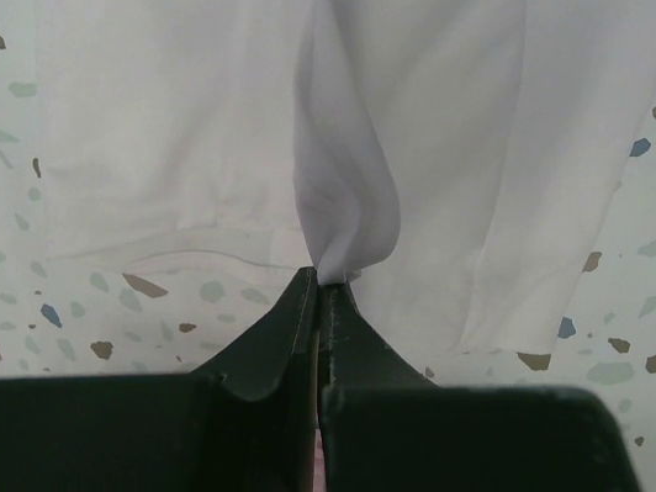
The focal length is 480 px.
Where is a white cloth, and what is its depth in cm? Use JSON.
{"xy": [458, 57], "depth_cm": 17.9}
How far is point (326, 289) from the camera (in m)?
0.122
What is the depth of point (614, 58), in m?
0.178
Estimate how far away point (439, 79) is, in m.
0.183
